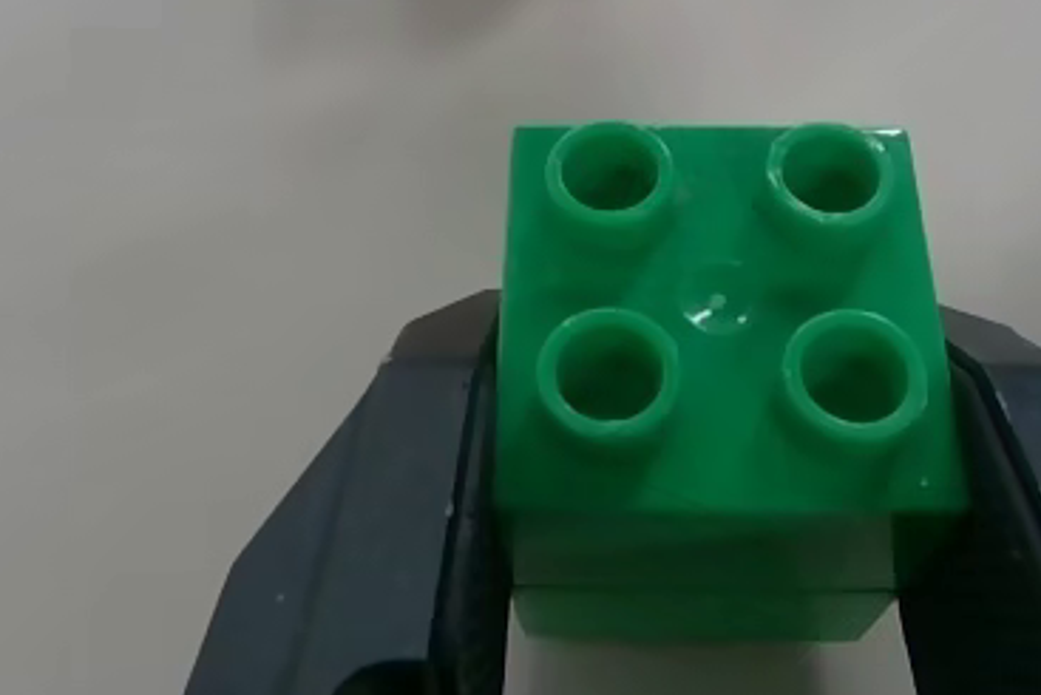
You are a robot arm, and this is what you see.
I'm curious how wide the green cube is.
30 mm
